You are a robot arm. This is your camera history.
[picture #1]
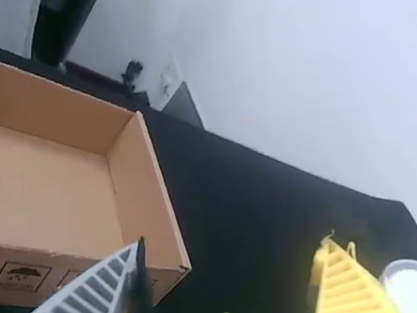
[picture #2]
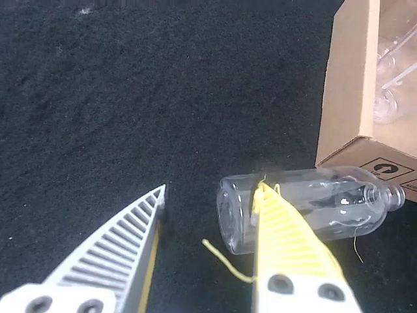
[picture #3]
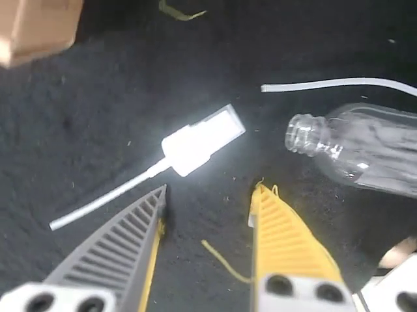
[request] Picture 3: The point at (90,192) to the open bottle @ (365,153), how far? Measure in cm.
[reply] about 16.7cm
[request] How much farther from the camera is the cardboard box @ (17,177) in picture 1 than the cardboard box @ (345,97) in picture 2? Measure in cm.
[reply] 13.3cm
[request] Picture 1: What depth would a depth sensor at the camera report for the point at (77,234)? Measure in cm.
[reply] about 32.2cm
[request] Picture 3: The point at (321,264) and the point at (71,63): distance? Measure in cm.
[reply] about 15.7cm
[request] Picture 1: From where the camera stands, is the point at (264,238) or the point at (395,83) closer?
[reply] the point at (264,238)
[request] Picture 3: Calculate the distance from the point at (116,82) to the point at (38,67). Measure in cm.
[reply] about 4.5cm
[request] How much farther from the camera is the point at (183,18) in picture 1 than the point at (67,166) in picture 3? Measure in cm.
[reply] 131.5cm
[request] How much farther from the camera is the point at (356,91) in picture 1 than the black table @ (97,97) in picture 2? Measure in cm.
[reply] 64.1cm
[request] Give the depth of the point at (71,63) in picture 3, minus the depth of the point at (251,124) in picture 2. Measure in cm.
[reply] -4.5cm
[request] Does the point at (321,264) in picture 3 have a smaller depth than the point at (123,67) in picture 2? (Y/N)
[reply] Y
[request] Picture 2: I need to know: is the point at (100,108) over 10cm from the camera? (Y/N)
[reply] Y
